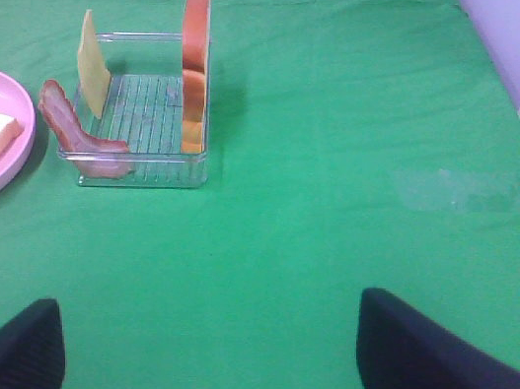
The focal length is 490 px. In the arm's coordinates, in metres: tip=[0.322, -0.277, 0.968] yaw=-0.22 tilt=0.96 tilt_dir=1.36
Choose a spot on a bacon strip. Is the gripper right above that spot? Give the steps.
Bacon strip: pixel (56, 108)
Going straight down, the gripper lands: below the image
Gap right in the image ≈ -0.125 m
Gap up in the image ≈ 0.269 m
Image right, in the arm's axes = (cos(yaw), sin(yaw)) = (cos(-0.22), sin(-0.22)) = (0.976, -0.218)
Image up, in the arm's axes = (-sin(yaw), cos(yaw)) = (0.218, 0.976)
Move = gap right × image right + gap up × image up = -0.125 × (0.976, -0.218) + 0.269 × (0.218, 0.976) = (-0.063, 0.290) m
Goal = tip + move = (0.322, -0.277) + (-0.063, 0.290) = (0.259, 0.013) m
Distance to move = √((-0.063)² + 0.290²) = 0.297 m
Lined up (within 0.02 m)? 0.297 ≥ 0.02, so no
